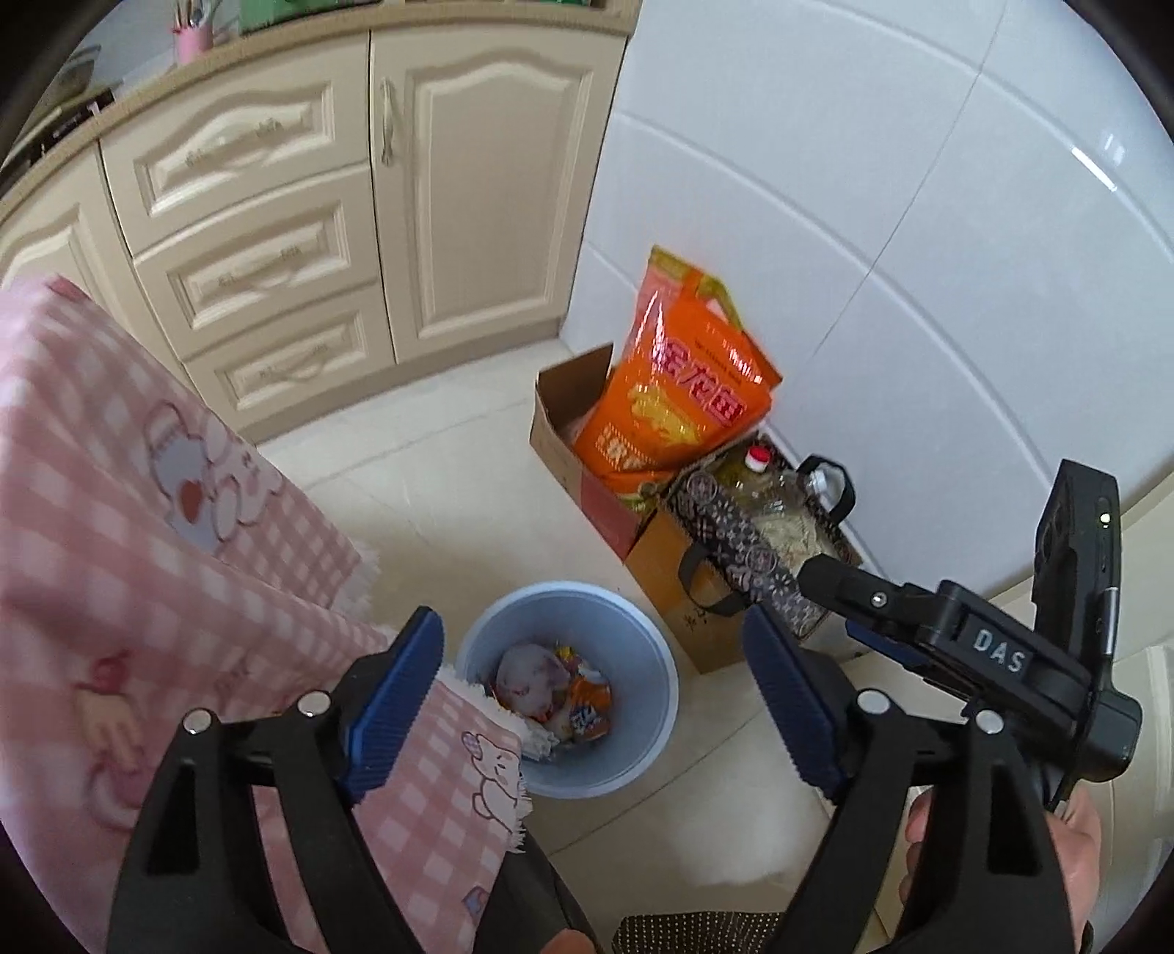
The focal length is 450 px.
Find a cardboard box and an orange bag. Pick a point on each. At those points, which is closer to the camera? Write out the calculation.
Cardboard box: pixel (551, 429), depth ≈ 74.6 cm
Orange bag: pixel (676, 397), depth ≈ 67.0 cm
Depths: 67.0 < 74.6
Answer: orange bag
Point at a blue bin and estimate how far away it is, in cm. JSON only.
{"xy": [646, 646], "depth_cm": 51.0}
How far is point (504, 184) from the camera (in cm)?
63.2
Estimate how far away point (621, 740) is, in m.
0.538
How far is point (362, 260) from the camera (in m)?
0.608
